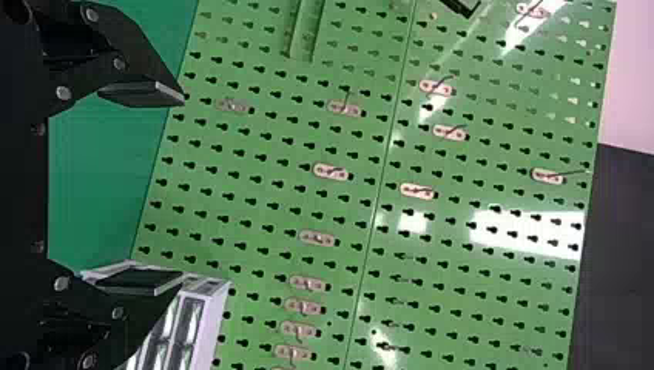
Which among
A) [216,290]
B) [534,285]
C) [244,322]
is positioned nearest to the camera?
[216,290]

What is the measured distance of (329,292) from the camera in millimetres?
724

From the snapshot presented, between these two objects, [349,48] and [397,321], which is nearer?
[397,321]

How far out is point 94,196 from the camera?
1.809 feet

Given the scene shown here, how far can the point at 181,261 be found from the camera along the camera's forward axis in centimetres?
71.1

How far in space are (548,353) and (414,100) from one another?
648 mm

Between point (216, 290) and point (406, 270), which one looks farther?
point (406, 270)

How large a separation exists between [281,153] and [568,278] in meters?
0.72

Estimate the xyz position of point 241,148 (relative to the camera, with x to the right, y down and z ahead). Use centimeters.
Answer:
(-18.7, -8.5, 73.8)

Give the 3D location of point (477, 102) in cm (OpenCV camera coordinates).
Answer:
(35.7, -20.0, 78.1)

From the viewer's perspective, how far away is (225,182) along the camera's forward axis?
73.1cm

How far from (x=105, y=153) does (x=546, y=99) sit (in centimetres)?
94.4

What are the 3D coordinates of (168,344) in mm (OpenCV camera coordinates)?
(-262, 262, 550)

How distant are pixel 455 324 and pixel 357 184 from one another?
1.251 ft

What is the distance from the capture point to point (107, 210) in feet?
1.94

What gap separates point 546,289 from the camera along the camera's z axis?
0.76m

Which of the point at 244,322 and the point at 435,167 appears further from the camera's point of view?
the point at 435,167

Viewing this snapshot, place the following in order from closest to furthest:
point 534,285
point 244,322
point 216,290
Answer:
1. point 216,290
2. point 244,322
3. point 534,285

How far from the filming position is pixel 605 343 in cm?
80.7

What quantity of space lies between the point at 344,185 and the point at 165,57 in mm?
459

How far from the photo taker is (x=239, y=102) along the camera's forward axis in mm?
748

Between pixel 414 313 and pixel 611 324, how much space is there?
51.7 centimetres

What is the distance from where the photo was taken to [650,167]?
855 millimetres
